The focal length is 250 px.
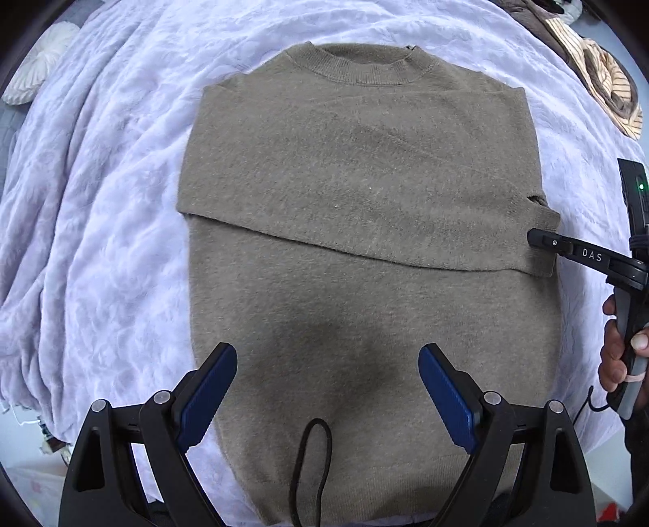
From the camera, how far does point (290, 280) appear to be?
19.7 cm

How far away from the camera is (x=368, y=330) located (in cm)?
19.0

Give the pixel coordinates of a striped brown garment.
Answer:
(596, 80)

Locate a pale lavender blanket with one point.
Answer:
(101, 203)

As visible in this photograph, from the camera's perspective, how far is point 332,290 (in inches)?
7.70

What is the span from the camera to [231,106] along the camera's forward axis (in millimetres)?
217

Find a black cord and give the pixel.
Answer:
(328,446)

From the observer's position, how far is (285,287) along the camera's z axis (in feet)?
0.642

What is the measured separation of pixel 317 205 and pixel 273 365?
13.6 centimetres

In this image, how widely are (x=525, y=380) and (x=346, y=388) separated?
0.622 ft

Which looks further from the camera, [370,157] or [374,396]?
[370,157]

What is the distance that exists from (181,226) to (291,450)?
225mm

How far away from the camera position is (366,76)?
223mm

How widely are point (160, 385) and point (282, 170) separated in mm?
234

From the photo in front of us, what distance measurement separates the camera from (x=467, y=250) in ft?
0.668

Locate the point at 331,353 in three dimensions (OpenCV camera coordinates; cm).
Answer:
(0.3, 5.9, 18.7)

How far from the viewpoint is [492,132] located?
0.738ft

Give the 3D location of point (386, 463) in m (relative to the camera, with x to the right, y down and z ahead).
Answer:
(0.051, 0.161, 0.168)

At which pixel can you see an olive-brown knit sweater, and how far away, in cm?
(364, 227), 20.6 cm
